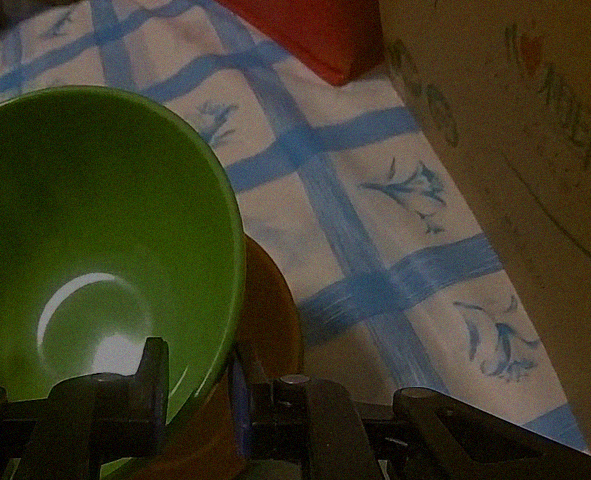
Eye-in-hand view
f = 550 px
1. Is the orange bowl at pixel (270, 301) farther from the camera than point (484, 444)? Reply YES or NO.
YES
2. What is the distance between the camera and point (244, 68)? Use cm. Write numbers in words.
Forty-three centimetres
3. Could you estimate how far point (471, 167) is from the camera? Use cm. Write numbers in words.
Thirty-one centimetres
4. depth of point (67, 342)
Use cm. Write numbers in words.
Nineteen centimetres
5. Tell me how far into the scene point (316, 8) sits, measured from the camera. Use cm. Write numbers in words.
Thirty-seven centimetres
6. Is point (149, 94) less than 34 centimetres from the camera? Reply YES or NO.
NO
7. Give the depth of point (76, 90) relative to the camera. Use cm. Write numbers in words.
Seventeen centimetres
